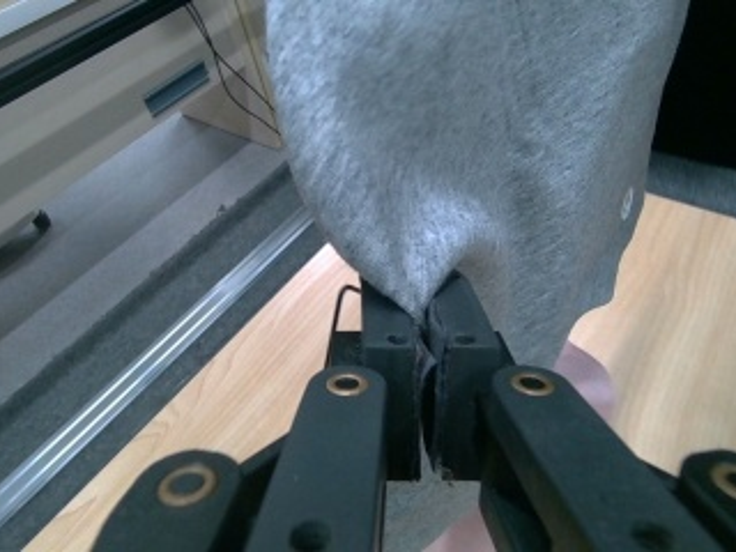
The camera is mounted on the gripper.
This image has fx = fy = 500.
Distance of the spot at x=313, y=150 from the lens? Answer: The spot at x=313, y=150 appears at a camera distance of 0.085 m.
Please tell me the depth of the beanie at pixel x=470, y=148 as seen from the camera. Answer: By my estimate, the beanie at pixel x=470, y=148 is 0.101 m from the camera.
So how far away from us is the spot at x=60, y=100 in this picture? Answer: The spot at x=60, y=100 sits 1.148 m from the camera.
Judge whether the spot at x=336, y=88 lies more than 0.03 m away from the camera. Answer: yes
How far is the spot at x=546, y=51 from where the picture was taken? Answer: The depth at the spot at x=546, y=51 is 0.106 m.
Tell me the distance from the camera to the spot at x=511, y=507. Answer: Measured from the camera, the spot at x=511, y=507 is 0.070 m away.
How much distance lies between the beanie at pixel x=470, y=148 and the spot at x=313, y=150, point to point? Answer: The segment joining the beanie at pixel x=470, y=148 and the spot at x=313, y=150 has a length of 0.034 m.
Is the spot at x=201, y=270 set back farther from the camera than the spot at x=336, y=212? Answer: yes
